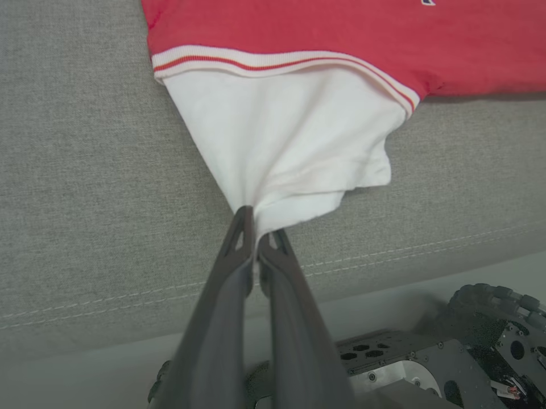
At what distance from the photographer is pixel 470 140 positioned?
20.7 cm

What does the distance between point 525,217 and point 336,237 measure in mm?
155

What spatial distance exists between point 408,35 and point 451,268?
0.550 ft

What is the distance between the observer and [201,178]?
0.160 meters

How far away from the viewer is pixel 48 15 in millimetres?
147

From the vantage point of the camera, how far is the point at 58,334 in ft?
0.459

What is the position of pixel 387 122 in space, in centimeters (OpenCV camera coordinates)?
(6.9, -5.0, 17.3)

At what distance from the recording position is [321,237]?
0.585 feet

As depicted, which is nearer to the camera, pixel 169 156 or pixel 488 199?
pixel 169 156

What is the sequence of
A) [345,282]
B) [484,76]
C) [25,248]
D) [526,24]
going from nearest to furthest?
[25,248] < [345,282] < [484,76] < [526,24]

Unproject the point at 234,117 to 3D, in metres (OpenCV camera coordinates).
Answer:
(-0.021, -0.048, 0.149)

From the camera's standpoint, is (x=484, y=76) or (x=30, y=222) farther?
(x=484, y=76)

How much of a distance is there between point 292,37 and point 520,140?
188mm

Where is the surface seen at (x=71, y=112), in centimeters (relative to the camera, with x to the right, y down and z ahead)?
(-11.5, -5.3, 14.5)

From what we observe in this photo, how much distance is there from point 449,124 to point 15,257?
0.284 meters

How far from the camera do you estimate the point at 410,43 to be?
0.197 m

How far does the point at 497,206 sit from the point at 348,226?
0.117m

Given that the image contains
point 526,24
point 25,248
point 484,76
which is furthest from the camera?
point 526,24

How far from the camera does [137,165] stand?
0.152 m

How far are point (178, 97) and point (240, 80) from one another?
0.037m

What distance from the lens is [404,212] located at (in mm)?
193

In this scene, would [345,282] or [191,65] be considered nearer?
[191,65]

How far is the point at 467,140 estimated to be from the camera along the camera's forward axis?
20.6cm
